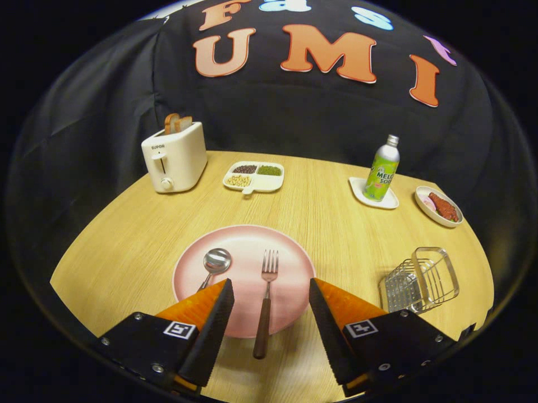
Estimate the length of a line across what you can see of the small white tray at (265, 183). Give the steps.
Real size ≈ 16.3 cm
Edge pixels: (224, 176), (283, 180)
Size in pixels = sqrt((283 - 224)^2 + (180 - 176)^2) = 59 px
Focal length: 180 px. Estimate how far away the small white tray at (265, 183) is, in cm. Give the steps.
Distance = focal length * real size / size in pixels = 180 * 16.3 / 59 = 49.7 cm
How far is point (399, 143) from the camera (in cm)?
57.6
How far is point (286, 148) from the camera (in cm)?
73.7
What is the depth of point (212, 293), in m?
0.116
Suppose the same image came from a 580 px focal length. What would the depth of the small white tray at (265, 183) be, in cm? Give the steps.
Distance = focal length * real size / size in pixels = 580 * 16.3 / 59 = 160.2 cm
